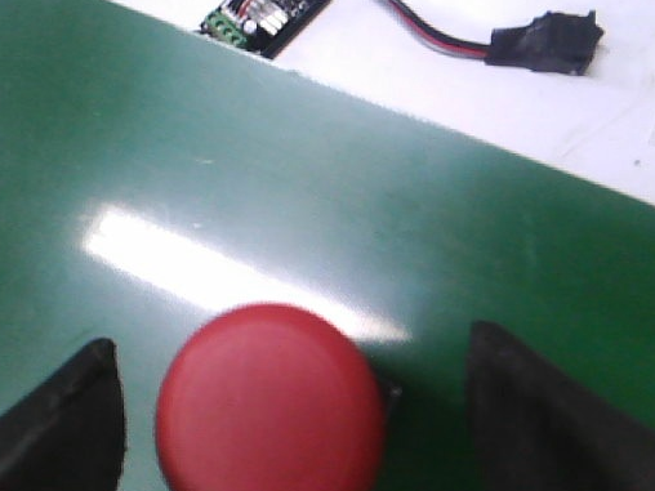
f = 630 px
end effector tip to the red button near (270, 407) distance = 0.018 m
